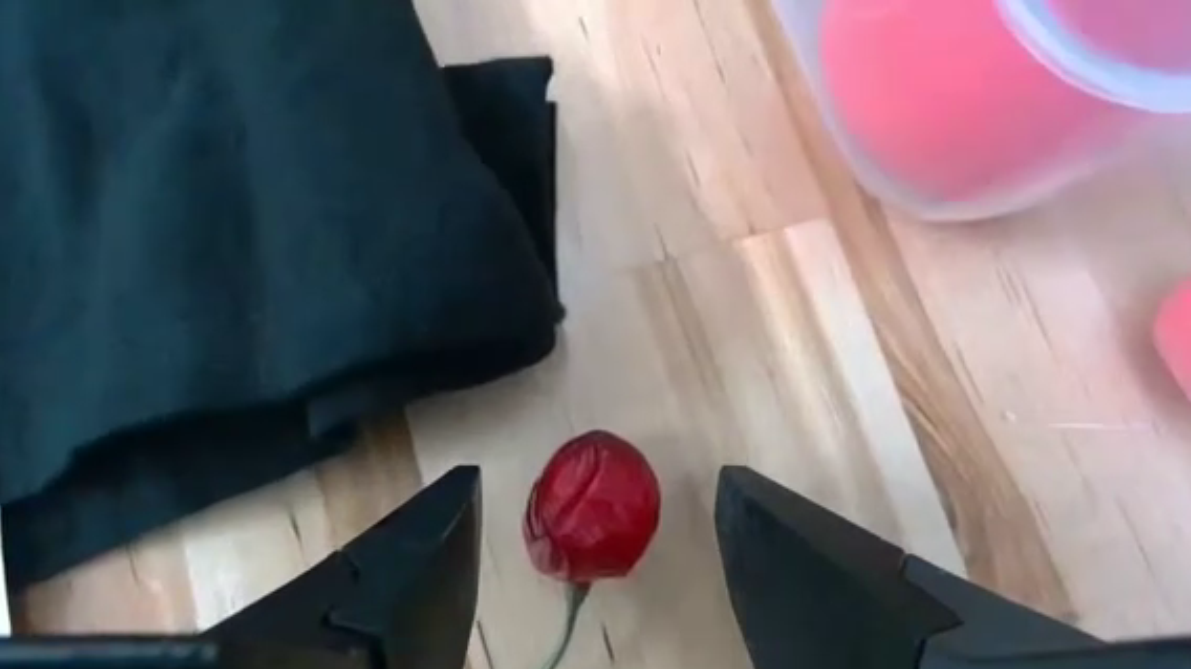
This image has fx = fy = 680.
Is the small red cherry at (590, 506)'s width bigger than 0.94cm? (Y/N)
Y
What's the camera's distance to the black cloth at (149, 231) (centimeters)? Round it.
11cm
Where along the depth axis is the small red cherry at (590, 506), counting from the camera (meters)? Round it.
0.11m
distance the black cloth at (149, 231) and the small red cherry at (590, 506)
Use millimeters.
85mm
